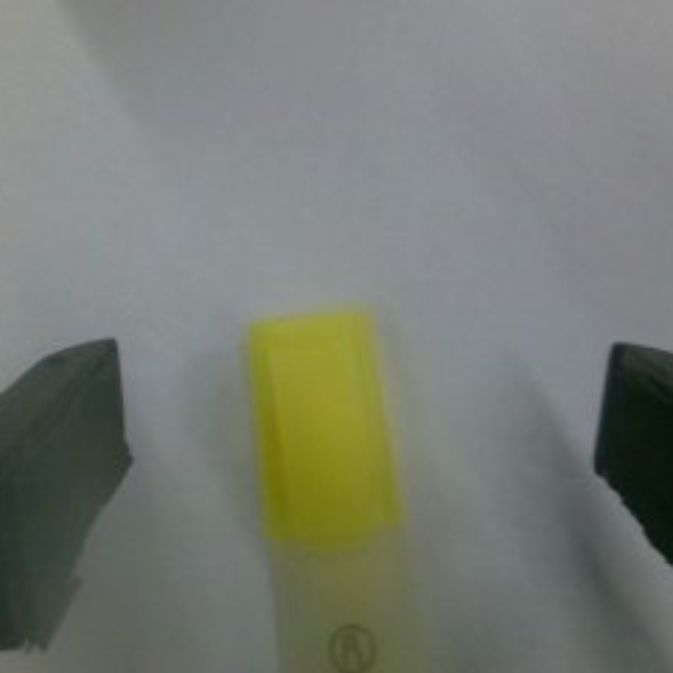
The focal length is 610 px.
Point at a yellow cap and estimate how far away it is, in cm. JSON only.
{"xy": [332, 500], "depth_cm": 10.5}
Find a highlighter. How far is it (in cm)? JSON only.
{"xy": [349, 623], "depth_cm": 11.1}
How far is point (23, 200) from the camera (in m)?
0.137
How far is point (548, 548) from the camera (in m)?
0.112
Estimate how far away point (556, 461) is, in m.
0.116
